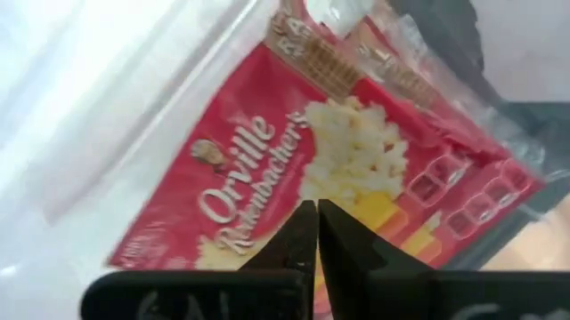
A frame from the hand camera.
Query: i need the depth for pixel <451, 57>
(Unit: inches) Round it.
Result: 8 in
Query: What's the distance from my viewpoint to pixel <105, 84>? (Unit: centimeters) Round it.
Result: 19 cm
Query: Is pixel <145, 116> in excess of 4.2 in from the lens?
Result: Yep
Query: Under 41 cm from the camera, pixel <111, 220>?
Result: Yep
